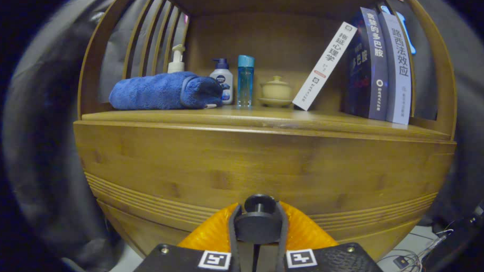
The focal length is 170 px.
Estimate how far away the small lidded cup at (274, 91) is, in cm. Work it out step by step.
Physical size ≈ 6.4 cm
Opposite edges: (261, 91), (290, 91)
Size in the image = 290 − 261 = 29 px
Depth = focal length × physical size / size in the image = 170 × 6.4 / 29 = 37.5 cm
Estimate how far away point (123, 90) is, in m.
0.189
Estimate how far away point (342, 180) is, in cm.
15.0
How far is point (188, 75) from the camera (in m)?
0.210
